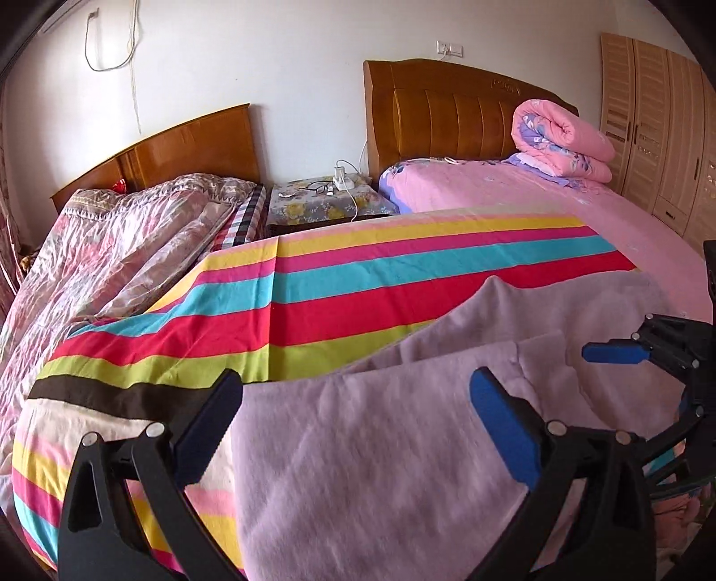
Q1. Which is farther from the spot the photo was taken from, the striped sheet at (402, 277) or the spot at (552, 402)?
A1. striped sheet at (402, 277)

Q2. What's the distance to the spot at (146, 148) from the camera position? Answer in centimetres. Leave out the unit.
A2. 100.9

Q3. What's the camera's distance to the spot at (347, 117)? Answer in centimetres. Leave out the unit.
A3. 127.5

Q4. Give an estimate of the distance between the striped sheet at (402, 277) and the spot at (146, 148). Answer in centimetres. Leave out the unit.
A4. 156.7

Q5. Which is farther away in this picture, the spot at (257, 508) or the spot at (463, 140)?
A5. spot at (463, 140)

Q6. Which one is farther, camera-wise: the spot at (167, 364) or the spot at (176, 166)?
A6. spot at (176, 166)

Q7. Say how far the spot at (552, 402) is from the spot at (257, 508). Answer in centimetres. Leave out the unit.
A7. 23.1

